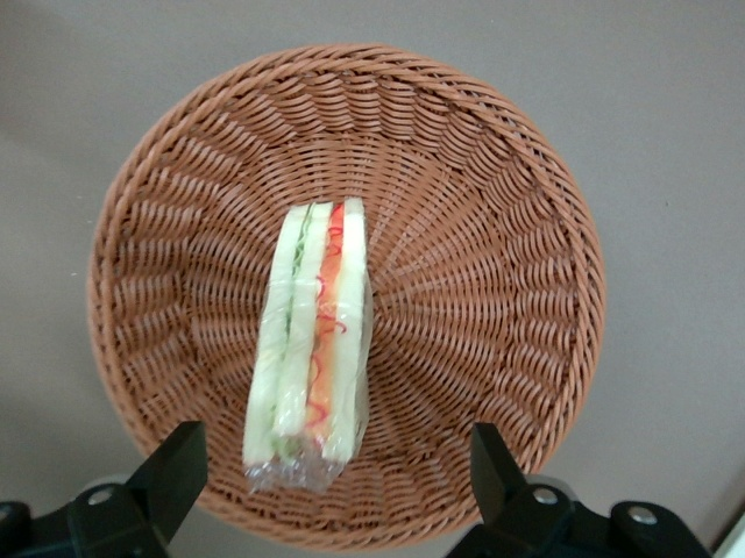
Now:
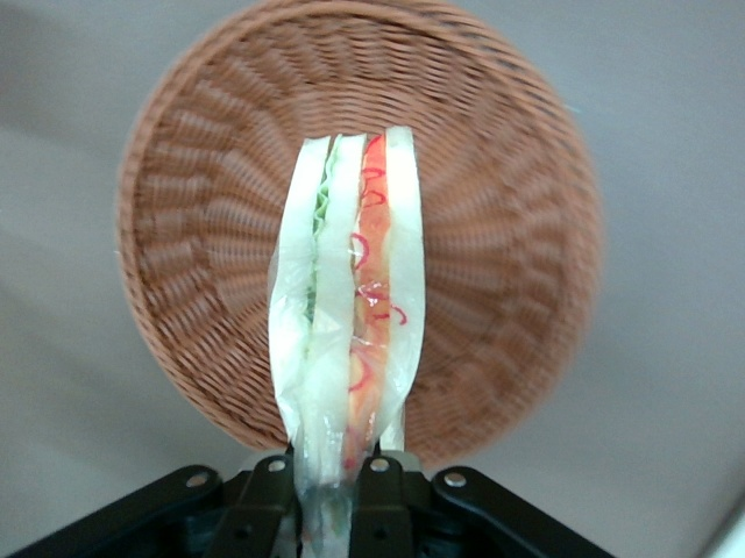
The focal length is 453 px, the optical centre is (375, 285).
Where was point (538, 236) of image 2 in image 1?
[538, 312]
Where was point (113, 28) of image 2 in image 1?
[116, 37]
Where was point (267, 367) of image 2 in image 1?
[237, 421]
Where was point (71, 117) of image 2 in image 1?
[46, 120]
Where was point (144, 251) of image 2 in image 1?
[120, 281]
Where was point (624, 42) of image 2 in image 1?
[623, 144]
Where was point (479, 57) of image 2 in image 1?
[511, 139]
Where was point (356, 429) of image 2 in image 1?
moved
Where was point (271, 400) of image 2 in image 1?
[238, 457]
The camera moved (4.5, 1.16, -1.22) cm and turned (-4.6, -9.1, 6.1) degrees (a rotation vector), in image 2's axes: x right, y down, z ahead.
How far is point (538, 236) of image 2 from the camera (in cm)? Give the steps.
Same point in image 1: (538, 312)
Lens distortion: small
With the camera's turn undone = (538, 312) rotated by (4.6, 9.1, -6.1) degrees = (625, 253)
Disparity in x = 625 − 538 = 87 px
Pixels from centre = 625 − 375 = 250 px
Depth = (focal length × move right − pixels from centre × move ahead) ÷ disparity = (453 × 4.5 − 250 × (-1.22)) ÷ 87 = (2038.5 − (-305)) ÷ 87 = 2343.5 ÷ 87 = 26.9 cm
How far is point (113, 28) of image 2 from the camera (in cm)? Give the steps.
Same point in image 1: (116, 37)
Lens distortion: small
With the camera's turn undone = (116, 37) rotated by (4.6, 9.1, -6.1) degrees = (170, 34)
Disparity in x = 170 − 113 = 57 px
Pixels from centre = 170 − 375 = -205 px
Depth = (focal length × move right − pixels from centre × move ahead) ÷ disparity = (453 × 4.5 − (-205) × (-1.22)) ÷ 57 = (2038.5 − 250.1) ÷ 57 = 1788.4 ÷ 57 = 31.4 cm
